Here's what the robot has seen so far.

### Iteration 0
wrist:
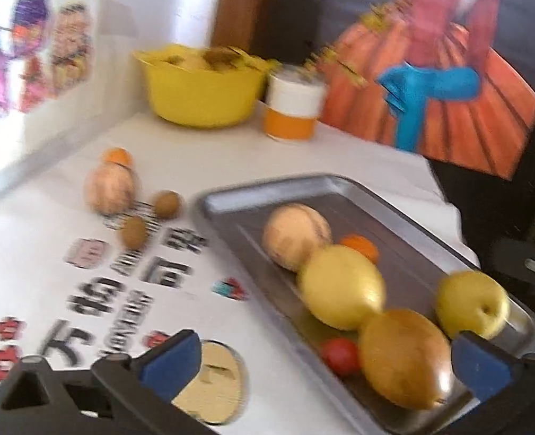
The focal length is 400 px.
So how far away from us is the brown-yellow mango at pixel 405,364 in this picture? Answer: ~19.1 cm.

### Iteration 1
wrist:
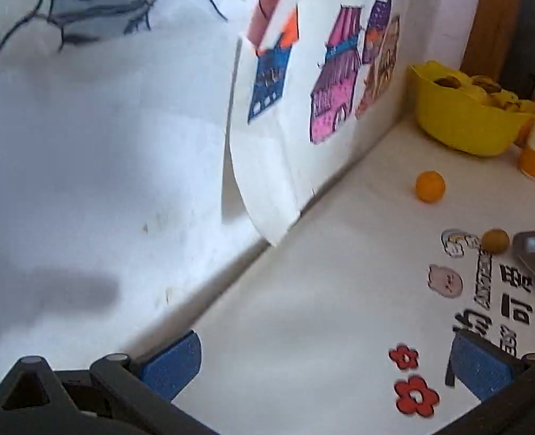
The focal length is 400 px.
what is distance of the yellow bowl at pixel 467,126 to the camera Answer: ~48.8 cm.
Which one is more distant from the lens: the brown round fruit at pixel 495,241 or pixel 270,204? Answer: The brown round fruit at pixel 495,241.
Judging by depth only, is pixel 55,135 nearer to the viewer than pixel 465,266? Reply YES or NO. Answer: YES.
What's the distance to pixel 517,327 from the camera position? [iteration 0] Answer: ~27.0 cm.
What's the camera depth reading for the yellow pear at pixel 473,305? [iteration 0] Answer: ~23.2 cm.
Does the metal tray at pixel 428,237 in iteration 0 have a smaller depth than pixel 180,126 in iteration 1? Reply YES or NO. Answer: NO.
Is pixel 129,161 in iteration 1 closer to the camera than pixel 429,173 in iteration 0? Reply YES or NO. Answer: YES.
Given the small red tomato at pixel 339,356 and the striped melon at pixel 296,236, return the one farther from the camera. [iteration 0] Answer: The striped melon.
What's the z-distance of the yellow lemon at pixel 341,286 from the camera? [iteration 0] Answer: ~24.4 cm.
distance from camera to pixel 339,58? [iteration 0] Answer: ~83.8 cm.
